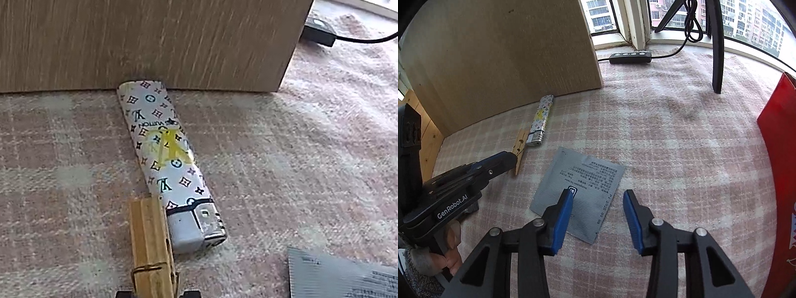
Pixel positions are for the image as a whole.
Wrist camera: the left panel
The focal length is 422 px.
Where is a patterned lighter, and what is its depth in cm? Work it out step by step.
Position in the image: (169, 168)
Edges: (142, 175), (194, 154)
Apparent size = sqrt((194 - 142)^2 + (175 - 154)^2) = 56 px
True size: about 2.2 cm
Distance = focal length * true size / apparent size = 422 * 2.2 / 56 = 16.6 cm
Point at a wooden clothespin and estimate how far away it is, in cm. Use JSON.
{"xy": [153, 276], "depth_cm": 12.8}
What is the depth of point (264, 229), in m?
0.170
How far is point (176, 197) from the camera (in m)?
0.154
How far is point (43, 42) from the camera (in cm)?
15.8
